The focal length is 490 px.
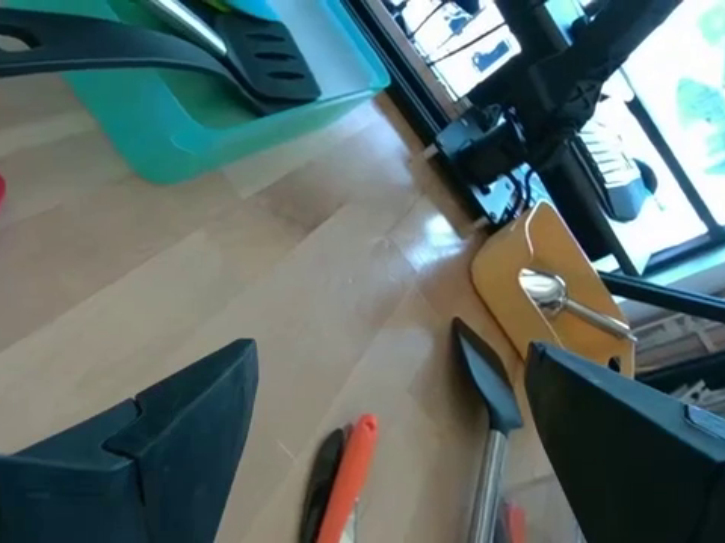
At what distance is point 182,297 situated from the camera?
27.3 centimetres

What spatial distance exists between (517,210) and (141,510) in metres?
0.609

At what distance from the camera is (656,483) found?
6.8 cm

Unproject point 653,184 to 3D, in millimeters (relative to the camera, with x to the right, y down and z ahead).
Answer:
(729, -218, 1248)

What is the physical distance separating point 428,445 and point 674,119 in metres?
3.482

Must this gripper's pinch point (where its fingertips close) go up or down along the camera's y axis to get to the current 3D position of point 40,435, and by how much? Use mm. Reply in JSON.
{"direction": "down", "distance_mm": 48}

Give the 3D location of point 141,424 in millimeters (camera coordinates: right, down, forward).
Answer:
(-30, 21, 64)

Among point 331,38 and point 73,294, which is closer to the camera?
point 73,294

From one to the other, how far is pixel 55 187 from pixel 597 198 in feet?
2.616

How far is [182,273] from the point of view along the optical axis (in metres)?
0.280

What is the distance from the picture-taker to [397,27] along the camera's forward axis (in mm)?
668

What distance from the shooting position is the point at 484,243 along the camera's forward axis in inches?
23.65

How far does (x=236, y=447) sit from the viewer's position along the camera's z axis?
0.092m

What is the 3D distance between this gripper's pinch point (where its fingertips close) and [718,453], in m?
0.062

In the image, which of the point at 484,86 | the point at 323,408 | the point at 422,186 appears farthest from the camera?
the point at 484,86

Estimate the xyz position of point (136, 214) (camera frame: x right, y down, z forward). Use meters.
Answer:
(-0.130, -0.033, 0.275)

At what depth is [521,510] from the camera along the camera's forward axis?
16.07 inches

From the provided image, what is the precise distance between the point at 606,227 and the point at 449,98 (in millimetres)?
352

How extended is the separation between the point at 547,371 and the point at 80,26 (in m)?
0.203

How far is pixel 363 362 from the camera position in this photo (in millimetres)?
358

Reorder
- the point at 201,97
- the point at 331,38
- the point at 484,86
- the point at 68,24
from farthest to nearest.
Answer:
the point at 484,86 → the point at 331,38 → the point at 201,97 → the point at 68,24

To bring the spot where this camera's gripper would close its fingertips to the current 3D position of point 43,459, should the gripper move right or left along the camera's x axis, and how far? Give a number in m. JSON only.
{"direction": "left", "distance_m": 0.043}

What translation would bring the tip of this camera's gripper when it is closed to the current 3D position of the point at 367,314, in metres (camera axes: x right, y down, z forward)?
(-0.002, 0.014, 0.277)

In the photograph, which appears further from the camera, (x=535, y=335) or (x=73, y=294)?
(x=535, y=335)

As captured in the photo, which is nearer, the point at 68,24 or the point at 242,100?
the point at 68,24

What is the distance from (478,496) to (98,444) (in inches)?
13.93

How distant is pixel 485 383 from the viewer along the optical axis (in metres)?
0.413
